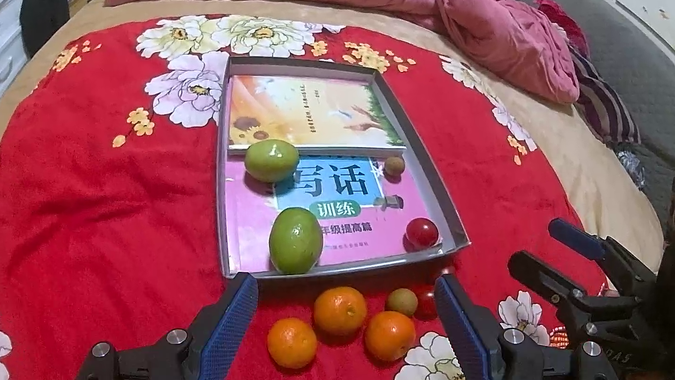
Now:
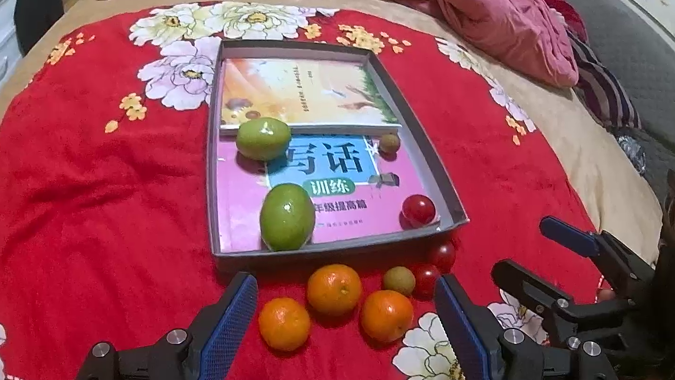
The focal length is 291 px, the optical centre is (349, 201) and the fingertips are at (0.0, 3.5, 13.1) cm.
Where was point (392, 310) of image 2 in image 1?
[395, 330]
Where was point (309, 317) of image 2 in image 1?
[315, 337]
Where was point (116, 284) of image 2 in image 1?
[125, 302]
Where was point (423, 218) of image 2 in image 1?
[426, 241]
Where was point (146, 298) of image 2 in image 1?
[155, 317]
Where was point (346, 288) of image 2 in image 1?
[352, 310]
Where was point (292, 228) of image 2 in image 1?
[301, 252]
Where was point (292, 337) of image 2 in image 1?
[299, 356]
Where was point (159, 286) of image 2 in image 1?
[169, 306]
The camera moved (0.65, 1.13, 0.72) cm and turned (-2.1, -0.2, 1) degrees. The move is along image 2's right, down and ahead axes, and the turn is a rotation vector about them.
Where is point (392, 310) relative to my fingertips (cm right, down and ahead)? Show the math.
Same point in image 1: (395, 330)
Lens distortion: small
Corrected for the turn = (395, 330) rotated by (2.1, 0.2, -1) degrees = (397, 317)
Disparity in y = 317 − 310 = 7 px, too small to triangulate
Estimated depth ≈ 20.7 cm
Right of the camera ≈ 3.2 cm
Down from the camera ≈ 8.2 cm
From the fingertips = (right, down, depth) − fingertips = (3.2, 8.2, 20.7) − (0.0, 3.5, 13.1) = (3.2, 4.7, 7.6) cm
If I closed now, would that point be between the fingertips? no
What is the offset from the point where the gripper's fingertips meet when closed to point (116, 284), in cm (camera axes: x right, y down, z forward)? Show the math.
Same point in image 1: (125, 302)
Lens distortion: too large to triangulate
Estimated depth ≈ 16.5 cm
Right of the camera ≈ -18.1 cm
Down from the camera ≈ 6.5 cm
From the fingertips = (right, down, depth) − fingertips = (-18.1, 6.5, 16.5) − (0.0, 3.5, 13.1) = (-18.1, 3.0, 3.4) cm
If I closed now, would that point be between the fingertips? no
